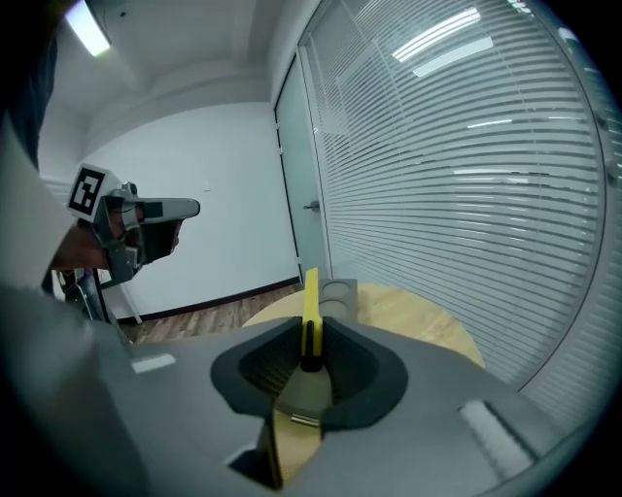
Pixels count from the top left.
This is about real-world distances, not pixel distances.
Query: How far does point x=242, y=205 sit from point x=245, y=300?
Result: About 122.2 cm
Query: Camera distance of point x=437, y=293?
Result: About 38.5 cm
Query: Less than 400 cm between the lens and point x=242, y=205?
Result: Yes
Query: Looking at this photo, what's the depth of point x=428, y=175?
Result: About 34.2 cm
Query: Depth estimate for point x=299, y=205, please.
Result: About 140.4 cm
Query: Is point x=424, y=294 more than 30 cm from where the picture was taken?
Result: Yes
